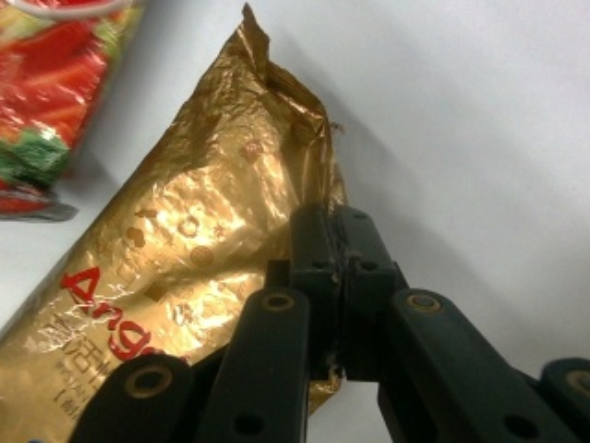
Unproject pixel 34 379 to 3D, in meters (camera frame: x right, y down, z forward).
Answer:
(-0.067, 0.041, 0.101)

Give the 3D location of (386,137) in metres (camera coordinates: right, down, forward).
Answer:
(0.033, -0.030, 0.144)

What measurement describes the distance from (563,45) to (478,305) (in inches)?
3.82

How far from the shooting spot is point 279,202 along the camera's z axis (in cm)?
10.0

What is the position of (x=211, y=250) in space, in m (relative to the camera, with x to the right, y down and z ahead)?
(-0.021, 0.007, 0.098)

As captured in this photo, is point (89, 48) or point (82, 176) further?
point (82, 176)

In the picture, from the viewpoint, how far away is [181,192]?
9.6cm

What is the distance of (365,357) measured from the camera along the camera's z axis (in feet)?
0.266

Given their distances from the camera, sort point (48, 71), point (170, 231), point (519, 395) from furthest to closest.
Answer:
point (48, 71)
point (170, 231)
point (519, 395)

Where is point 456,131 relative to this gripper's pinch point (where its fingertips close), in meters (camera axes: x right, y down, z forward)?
(0.051, -0.038, 0.031)

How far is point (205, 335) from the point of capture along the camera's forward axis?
9.6 cm

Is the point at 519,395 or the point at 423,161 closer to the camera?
the point at 519,395

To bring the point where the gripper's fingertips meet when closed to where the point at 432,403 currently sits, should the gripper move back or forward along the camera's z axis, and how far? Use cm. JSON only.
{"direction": "back", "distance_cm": 5.7}

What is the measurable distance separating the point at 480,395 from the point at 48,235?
0.498ft

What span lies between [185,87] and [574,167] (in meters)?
0.142

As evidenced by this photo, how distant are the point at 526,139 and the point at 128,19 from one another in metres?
0.139

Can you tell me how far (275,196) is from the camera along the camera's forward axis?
0.325 ft

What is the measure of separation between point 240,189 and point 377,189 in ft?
0.207

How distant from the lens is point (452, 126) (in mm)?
143

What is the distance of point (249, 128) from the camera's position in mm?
97

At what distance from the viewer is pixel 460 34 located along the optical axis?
0.475 ft

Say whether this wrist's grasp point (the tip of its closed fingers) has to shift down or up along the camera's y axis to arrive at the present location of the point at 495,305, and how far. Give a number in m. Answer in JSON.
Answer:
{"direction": "down", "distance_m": 0.023}

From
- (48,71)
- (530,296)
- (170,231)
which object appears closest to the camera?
(170,231)

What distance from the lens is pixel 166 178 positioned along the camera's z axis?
97 mm

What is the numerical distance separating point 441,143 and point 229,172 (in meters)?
0.084

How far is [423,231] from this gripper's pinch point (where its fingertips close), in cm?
4.9

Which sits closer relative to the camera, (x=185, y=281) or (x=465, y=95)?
(x=185, y=281)
